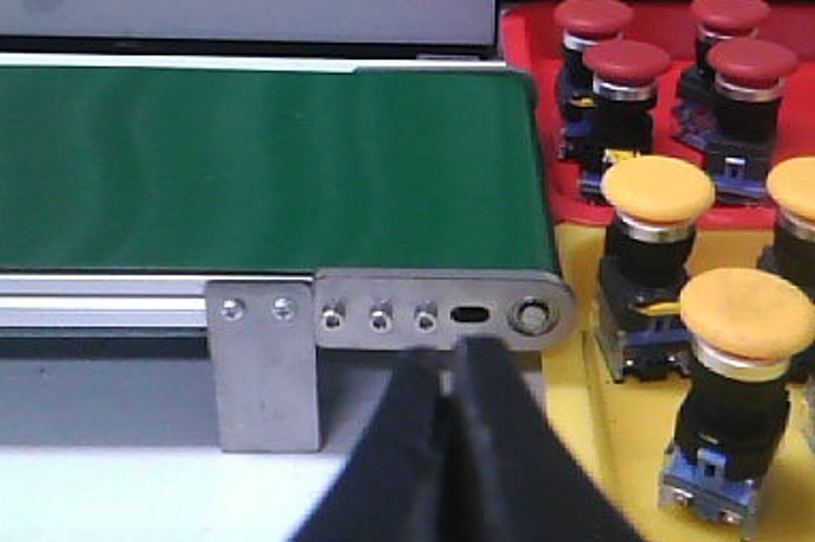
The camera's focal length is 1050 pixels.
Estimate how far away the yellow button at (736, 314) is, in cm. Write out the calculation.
Actual span ≈ 3.6 cm
Endpoints: (681, 314), (813, 314)
Span in pixels = 813 − 681 = 132 px
Depth = focal length × actual span / span in pixels = 1050 × 3.6 / 132 = 28.6 cm
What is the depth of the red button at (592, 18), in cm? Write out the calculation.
Actual span ≈ 3.7 cm
Endpoints: (553, 18), (632, 18)
Span in pixels = 632 − 553 = 79 px
Depth = focal length × actual span / span in pixels = 1050 × 3.7 / 79 = 49.2 cm
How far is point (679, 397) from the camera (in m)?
0.374
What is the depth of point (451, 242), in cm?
34.0
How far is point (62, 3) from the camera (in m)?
0.633
